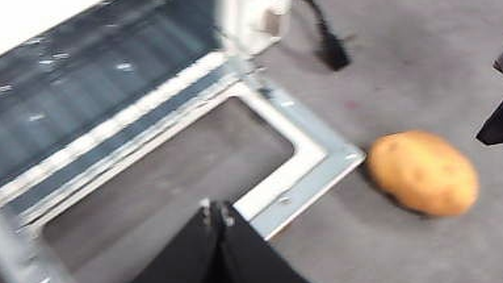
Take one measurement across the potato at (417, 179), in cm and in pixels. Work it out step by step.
Real size ≈ 6.6 cm
Opposite edges: (401, 203), (446, 142)
Size in pixels = √((446 - 401)² + (203 - 142)²) = 76 px
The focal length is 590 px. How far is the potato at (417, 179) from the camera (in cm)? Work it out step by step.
Depth = focal length · real size / size in pixels = 590 · 6.6 / 76 = 51.2 cm
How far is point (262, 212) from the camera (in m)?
0.49
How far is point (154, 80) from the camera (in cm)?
58.9
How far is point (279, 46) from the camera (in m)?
0.66
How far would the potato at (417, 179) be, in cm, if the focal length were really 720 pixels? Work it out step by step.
Depth = focal length · real size / size in pixels = 720 · 6.6 / 76 = 62.5 cm
